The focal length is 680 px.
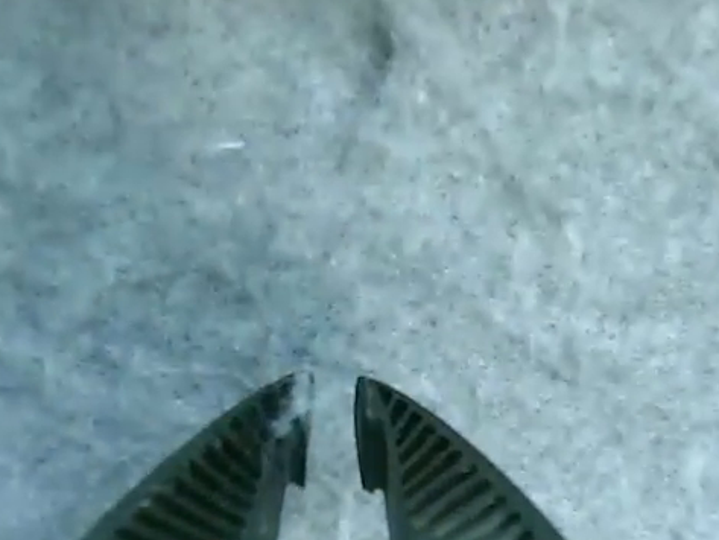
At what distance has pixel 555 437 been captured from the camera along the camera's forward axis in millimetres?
134

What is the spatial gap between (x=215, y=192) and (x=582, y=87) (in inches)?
3.08

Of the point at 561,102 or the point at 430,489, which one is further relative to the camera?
the point at 561,102

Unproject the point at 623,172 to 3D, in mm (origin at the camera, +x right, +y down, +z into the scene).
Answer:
(55, -20, 140)

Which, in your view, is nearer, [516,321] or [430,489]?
[430,489]

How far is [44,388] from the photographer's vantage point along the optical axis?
126 mm

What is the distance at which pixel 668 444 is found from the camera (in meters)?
0.136

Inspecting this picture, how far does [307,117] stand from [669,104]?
76 millimetres

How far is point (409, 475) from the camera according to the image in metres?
0.100

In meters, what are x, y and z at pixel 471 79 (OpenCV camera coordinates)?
(0.023, -0.039, 0.140)

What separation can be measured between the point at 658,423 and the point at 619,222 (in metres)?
0.041

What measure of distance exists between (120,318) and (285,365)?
0.103ft

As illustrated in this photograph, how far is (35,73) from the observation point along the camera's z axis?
0.433ft

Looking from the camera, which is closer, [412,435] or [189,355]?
[412,435]

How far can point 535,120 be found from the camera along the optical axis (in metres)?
0.140

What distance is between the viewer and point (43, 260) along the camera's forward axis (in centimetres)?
12.8

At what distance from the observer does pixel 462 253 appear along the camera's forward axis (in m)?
0.136

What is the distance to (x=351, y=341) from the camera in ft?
0.433

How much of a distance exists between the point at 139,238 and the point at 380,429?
58mm

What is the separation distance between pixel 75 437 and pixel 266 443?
41 millimetres

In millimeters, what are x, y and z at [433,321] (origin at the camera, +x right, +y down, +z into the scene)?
(15, 10, 134)
